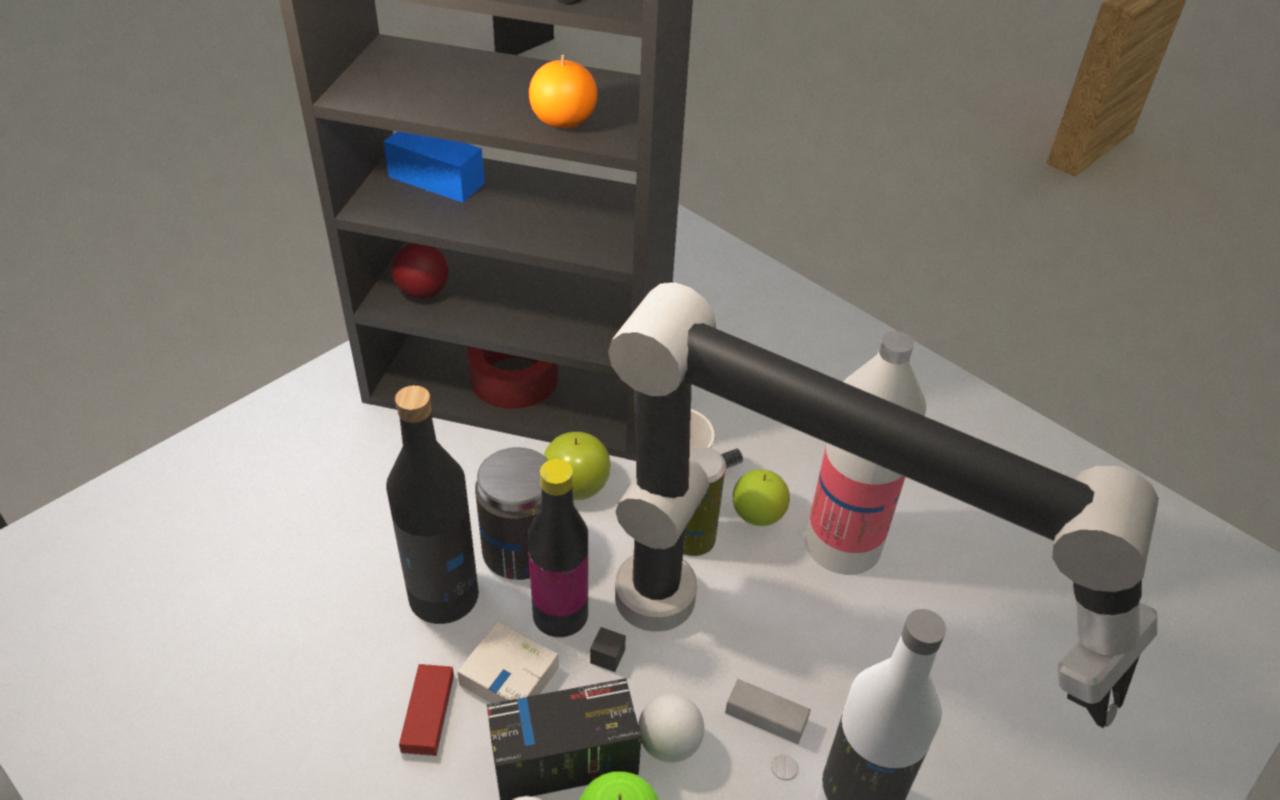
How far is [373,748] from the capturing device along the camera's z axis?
3.448ft

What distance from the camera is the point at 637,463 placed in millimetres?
1019

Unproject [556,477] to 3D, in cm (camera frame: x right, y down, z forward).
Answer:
(-7.7, 7.1, 100.0)

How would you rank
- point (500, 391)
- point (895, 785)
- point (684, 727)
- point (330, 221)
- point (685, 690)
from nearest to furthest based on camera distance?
point (895, 785) → point (684, 727) → point (685, 690) → point (330, 221) → point (500, 391)

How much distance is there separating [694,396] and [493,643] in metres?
0.453

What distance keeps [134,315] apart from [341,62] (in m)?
1.931

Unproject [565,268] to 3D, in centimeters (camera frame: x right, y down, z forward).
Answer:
(-7.9, -13.9, 114.6)

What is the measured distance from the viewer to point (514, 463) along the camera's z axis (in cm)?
114.1

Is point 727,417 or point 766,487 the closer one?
point 766,487

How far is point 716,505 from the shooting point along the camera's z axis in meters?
1.174

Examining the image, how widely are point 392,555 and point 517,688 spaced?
239 mm

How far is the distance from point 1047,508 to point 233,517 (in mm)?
881

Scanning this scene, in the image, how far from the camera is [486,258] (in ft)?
4.463

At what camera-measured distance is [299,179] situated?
3.238 metres

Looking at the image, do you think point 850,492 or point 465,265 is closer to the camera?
point 850,492

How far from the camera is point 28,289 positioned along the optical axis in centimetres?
283.8

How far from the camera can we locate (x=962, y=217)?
321.8 centimetres

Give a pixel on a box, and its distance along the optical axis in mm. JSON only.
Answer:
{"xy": [563, 738], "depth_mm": 986}
